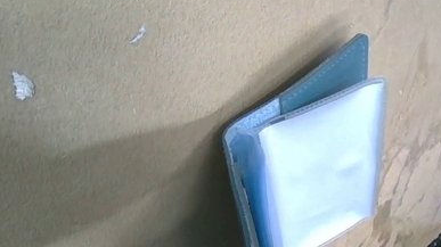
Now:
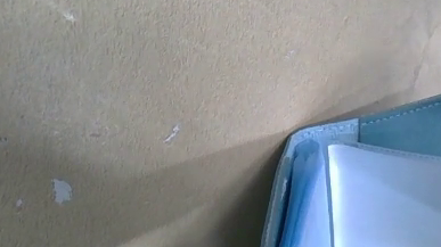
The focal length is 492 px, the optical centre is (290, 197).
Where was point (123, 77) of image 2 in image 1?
out of view
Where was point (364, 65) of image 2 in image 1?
out of view
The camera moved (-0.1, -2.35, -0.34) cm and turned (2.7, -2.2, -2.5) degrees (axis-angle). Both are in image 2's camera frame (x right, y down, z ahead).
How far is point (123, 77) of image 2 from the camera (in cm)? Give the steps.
Match in image 1: out of view, so can't triangulate
Estimated depth ≈ 13.2 cm
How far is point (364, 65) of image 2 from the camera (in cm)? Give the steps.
Match in image 1: out of view, so can't triangulate
Estimated depth ≈ 21.5 cm
